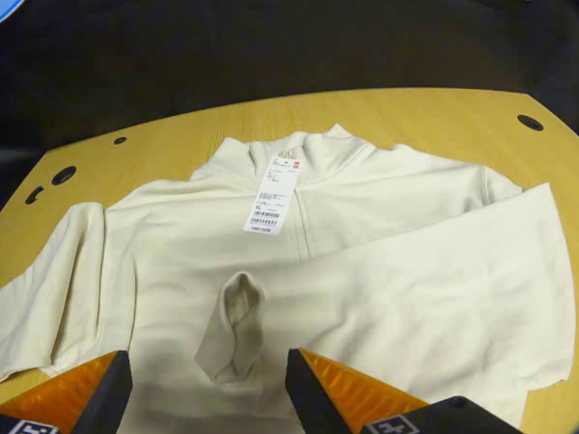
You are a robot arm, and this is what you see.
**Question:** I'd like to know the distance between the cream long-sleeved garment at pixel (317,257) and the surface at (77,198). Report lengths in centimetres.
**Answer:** Straight line: 36.7 cm.

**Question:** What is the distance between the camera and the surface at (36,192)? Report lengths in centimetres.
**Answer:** Roughly 41.6 cm.

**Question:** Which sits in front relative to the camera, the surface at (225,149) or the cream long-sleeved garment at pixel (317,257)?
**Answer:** the cream long-sleeved garment at pixel (317,257)

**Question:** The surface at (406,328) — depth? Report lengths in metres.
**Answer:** About 0.199 m.

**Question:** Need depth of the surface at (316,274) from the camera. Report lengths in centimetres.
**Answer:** 24.2 cm, roughly.

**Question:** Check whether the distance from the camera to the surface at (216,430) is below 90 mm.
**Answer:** no

